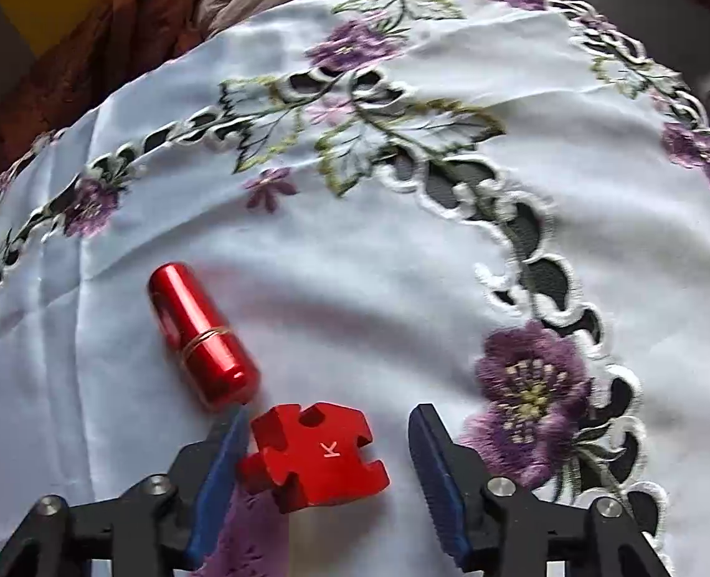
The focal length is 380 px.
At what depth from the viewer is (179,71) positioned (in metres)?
0.26

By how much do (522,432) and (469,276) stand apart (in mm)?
62

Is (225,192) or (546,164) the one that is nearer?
(546,164)

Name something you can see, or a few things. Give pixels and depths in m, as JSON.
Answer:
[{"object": "red puzzle-shaped block", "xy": [314, 455], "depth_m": 0.103}, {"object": "red metallic cylinder", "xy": [203, 336], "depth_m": 0.135}]

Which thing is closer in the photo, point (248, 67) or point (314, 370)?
point (314, 370)

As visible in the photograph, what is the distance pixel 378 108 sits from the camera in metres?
0.19

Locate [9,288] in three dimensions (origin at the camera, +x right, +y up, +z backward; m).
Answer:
(-0.265, 0.005, -0.205)

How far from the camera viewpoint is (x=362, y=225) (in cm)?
16.5

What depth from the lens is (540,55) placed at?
7.35 inches

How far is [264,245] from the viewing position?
0.17 metres

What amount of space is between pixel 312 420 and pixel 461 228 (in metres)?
0.10

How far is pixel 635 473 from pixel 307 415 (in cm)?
12.3

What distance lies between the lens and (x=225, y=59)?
0.801ft

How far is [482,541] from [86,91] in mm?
640

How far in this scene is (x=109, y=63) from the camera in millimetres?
392

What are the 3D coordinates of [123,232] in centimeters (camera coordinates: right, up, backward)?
(-13.7, 3.5, -19.6)

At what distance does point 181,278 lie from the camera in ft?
0.50

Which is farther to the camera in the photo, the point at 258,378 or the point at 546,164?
the point at 546,164
